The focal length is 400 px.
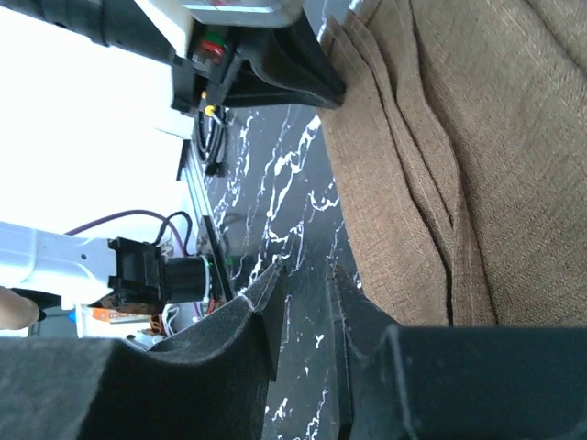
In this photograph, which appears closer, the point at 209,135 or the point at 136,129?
the point at 209,135

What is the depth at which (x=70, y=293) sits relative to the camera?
1.466ft

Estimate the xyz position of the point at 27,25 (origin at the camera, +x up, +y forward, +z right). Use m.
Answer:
(0.254, 0.544, -0.346)

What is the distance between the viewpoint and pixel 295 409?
1.090ft

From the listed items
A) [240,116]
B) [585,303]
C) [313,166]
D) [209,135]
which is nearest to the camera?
[585,303]

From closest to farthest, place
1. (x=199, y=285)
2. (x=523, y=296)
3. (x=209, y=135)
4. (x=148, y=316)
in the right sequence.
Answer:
(x=523, y=296) → (x=199, y=285) → (x=209, y=135) → (x=148, y=316)

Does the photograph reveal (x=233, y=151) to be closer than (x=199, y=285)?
Yes

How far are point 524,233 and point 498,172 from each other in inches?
1.07

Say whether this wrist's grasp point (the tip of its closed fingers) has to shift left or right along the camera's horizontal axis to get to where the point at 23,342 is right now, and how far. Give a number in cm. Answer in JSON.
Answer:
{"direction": "left", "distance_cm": 2.6}

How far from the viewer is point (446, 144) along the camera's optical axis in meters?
0.175

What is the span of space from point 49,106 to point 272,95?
20.50 inches

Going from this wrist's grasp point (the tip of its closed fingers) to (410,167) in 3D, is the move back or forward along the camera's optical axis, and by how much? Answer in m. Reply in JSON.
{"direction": "forward", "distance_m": 0.048}

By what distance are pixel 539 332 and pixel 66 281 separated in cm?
47.6

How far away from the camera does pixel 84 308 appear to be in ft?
2.747

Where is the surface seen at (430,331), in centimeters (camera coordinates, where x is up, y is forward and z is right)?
(-1.0, 3.3, 1.2)

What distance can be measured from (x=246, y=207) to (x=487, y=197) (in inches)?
12.48

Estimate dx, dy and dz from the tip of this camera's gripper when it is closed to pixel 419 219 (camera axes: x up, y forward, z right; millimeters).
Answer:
(19, 41, 58)

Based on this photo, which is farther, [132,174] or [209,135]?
[132,174]

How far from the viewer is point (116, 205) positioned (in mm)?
782

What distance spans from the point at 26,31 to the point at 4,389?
66.6 cm

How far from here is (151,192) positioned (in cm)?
78.8

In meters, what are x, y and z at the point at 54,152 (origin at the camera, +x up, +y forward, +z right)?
(0.109, 0.673, -0.386)

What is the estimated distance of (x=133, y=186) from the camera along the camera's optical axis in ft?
2.510

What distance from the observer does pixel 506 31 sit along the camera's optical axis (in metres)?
0.154

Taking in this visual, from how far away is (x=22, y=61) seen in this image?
0.574 m

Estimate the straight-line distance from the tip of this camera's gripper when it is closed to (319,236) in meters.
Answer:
0.151

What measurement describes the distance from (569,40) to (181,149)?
2.243 feet
